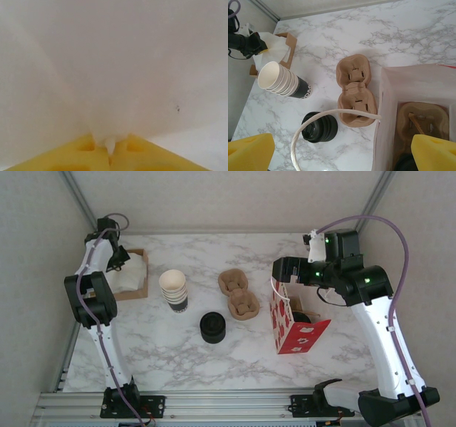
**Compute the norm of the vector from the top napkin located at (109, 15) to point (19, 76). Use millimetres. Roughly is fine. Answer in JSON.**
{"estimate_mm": 43}

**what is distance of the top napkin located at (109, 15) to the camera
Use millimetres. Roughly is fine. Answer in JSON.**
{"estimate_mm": 108}

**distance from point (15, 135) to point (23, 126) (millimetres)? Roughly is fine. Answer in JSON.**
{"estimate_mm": 5}

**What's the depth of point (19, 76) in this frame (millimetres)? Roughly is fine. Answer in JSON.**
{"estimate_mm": 115}

